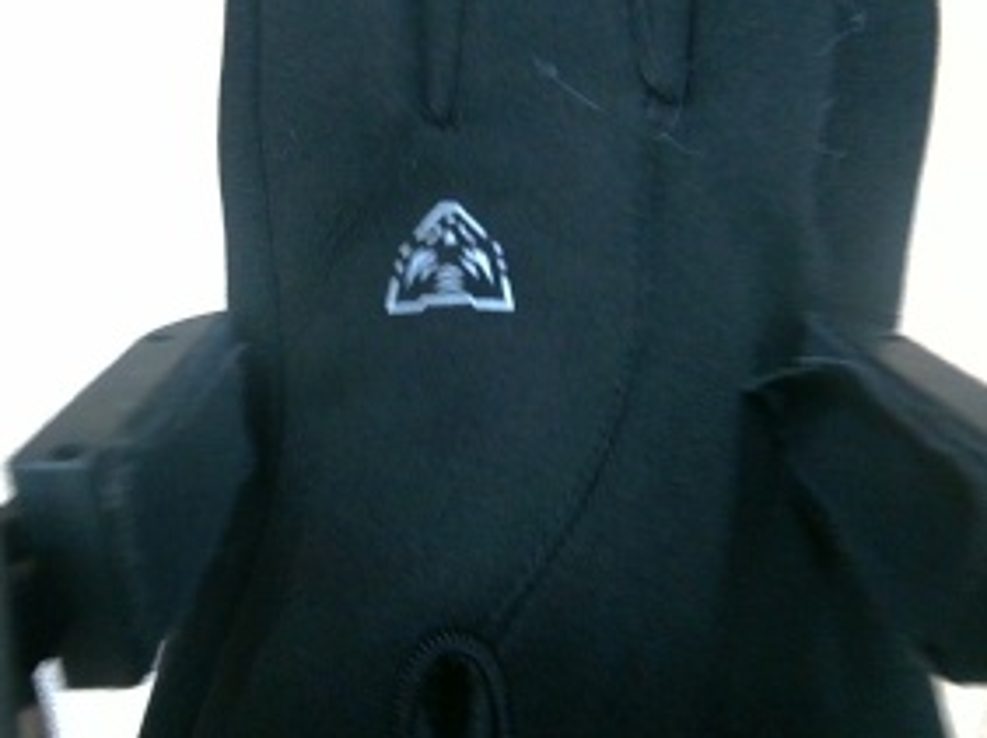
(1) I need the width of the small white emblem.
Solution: 14 millimeters
